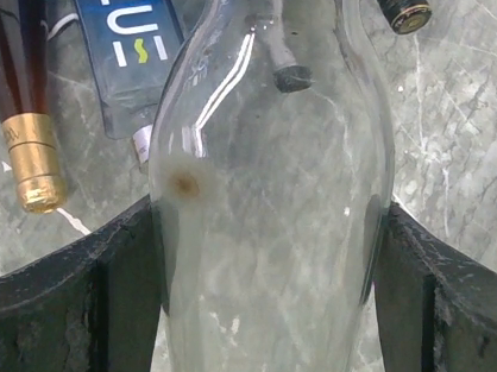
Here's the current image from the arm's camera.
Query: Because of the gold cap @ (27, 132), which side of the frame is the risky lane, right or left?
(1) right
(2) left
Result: (2)
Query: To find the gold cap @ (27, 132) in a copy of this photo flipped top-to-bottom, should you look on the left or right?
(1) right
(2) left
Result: (2)
